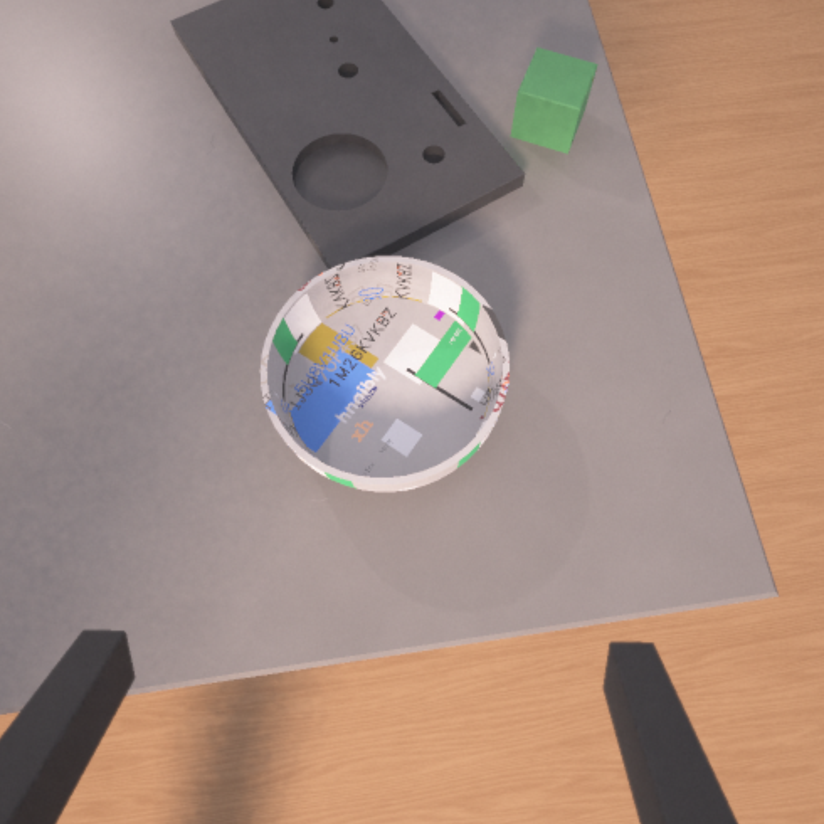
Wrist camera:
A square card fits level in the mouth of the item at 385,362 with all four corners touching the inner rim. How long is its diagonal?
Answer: 0.10 metres.
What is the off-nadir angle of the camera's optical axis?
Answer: 20 deg.
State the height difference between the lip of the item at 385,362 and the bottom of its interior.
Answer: 0.03 metres.
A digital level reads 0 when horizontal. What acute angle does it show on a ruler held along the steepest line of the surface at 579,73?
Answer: 0 deg.
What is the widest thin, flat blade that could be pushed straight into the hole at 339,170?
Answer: 0.05 metres.
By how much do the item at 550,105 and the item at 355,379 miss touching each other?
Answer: 0.11 metres.
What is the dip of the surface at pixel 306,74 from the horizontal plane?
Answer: 0 deg.
